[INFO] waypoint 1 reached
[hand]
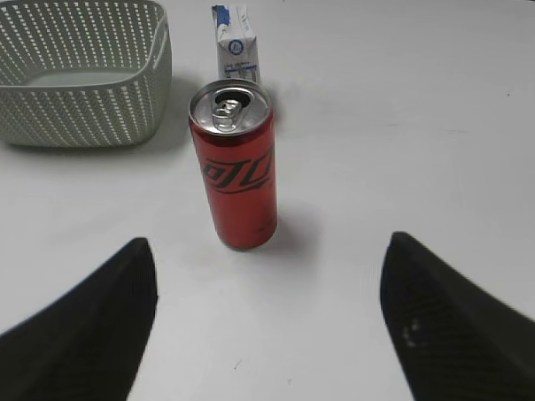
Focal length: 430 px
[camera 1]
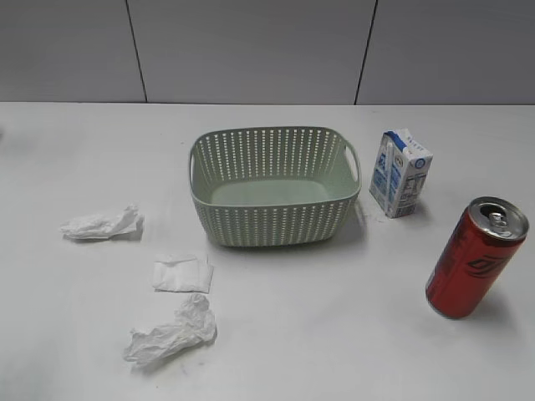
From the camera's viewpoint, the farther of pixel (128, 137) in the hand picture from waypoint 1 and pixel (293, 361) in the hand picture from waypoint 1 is pixel (128, 137) in the hand picture from waypoint 1.
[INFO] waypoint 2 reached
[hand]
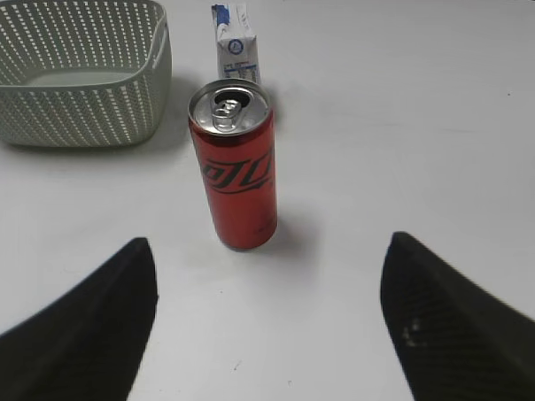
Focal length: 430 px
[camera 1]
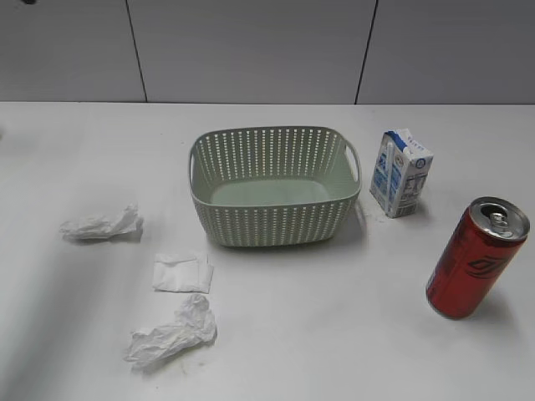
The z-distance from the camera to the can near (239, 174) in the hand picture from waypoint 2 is 11.2 inches.
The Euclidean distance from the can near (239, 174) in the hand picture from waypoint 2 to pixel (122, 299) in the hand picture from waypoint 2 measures 7.6 inches.
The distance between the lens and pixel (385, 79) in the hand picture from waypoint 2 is 20.2 inches.
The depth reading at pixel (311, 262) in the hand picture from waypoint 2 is 14.1 inches.
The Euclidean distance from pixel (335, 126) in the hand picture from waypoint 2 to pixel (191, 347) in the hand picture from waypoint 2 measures 10.5 inches.
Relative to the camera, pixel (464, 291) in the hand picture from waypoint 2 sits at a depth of 3.5 inches.
